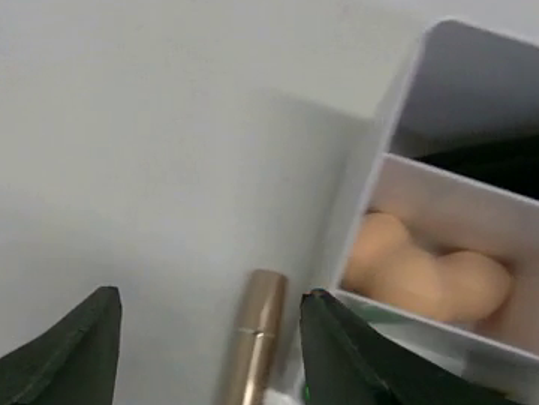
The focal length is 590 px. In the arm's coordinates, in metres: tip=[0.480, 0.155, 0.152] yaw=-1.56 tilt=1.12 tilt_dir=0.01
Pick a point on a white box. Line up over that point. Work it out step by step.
White box: pixel (390, 170)
Going straight down, the gripper lands at: (216, 339)
Gap right in the image ≈ 0.068 m
Gap up in the image ≈ 0.056 m
Image right, in the arm's axes = (cos(yaw), sin(yaw)) = (cos(-1.56), sin(-1.56)) = (0.011, -1.000)
Image up, in the arm's axes = (-sin(yaw), cos(yaw)) = (1.000, 0.011)
Move = gap right · image right + gap up · image up = 0.068 · (0.011, -1.000) + 0.056 · (1.000, 0.011) = (0.057, -0.067) m
New position = tip + move = (0.480, 0.155) + (0.057, -0.067) = (0.537, 0.088) m
Length of the move = √(0.057² + (-0.067)²) = 0.088 m
Lined up before the move (within 0.02 m)? 0.088 ≥ 0.02, so no
